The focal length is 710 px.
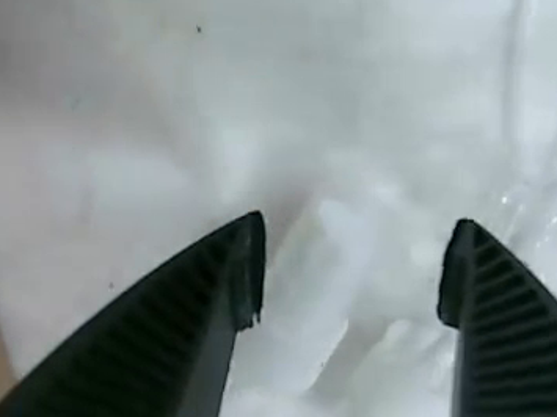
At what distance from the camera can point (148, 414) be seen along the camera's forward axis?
9.3 centimetres

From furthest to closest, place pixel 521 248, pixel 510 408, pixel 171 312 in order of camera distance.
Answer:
pixel 521 248 > pixel 171 312 > pixel 510 408

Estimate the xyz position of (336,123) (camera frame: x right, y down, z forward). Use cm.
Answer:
(1.1, -1.6, 12.9)

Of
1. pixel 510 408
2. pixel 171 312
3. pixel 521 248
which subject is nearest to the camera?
pixel 510 408

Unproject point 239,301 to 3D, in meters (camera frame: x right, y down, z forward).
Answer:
(-0.007, 0.017, 0.130)

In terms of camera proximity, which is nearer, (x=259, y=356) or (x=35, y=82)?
(x=35, y=82)

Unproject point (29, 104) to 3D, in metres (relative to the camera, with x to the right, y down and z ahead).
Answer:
(-0.046, -0.020, 0.133)

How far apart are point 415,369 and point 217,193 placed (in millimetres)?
62

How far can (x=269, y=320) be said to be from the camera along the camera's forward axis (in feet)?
0.514

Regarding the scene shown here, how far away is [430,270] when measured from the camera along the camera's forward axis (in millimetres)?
146

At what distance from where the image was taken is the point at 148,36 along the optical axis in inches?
4.83

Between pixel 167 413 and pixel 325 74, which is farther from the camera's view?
pixel 325 74

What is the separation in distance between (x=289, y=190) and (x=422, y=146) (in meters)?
0.027

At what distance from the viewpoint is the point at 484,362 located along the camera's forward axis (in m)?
0.098

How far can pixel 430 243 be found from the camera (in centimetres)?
14.3

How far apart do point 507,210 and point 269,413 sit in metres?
0.078

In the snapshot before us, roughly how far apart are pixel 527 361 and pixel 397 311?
0.188 ft

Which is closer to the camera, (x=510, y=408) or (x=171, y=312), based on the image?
(x=510, y=408)

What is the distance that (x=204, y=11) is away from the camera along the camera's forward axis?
119mm

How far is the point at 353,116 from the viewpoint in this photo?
12.8 centimetres

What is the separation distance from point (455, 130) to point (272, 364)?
0.232 ft

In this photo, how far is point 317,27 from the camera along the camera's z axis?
119 mm
